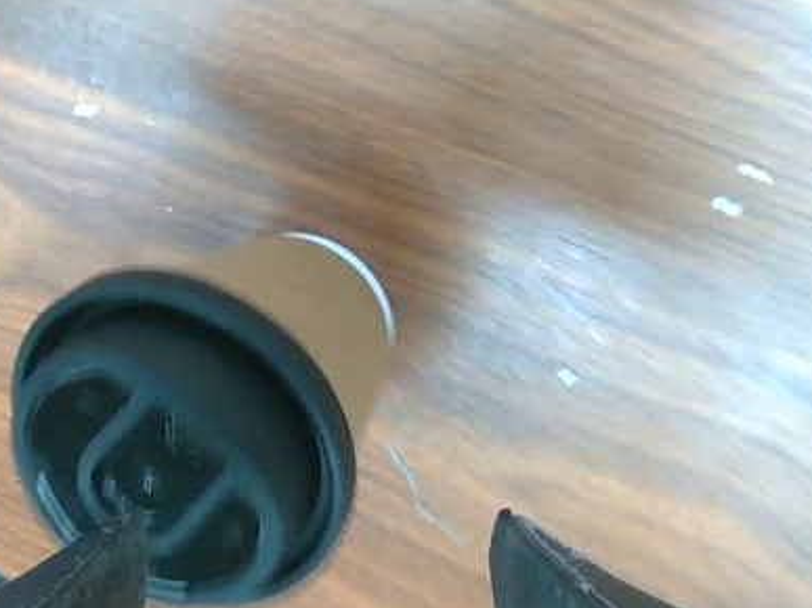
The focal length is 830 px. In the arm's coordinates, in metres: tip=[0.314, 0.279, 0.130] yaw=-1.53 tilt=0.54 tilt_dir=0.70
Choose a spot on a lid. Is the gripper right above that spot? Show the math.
Lid: at (181, 435)
Spot straight below the gripper: (459, 317)
Error right in the image ≈ -0.037 m
Error up in the image ≈ 0.004 m
Image right, in the arm's axes = (cos(yaw), sin(yaw)) = (cos(-1.53), sin(-1.53)) = (0.041, -0.999)
Image up, in the arm's axes = (-sin(yaw), cos(yaw)) = (0.999, 0.041)
Move = error right × image right + error up × image up = -0.037 × (0.041, -0.999) + 0.004 × (0.999, 0.041) = (0.002, 0.037) m
Goal = tip + move = (0.314, 0.279) + (0.002, 0.037) = (0.316, 0.316) m
Distance to move = √(0.002² + 0.037²) = 0.037 m
Lined up (within 0.02 m)? 0.037 ≥ 0.02, so no
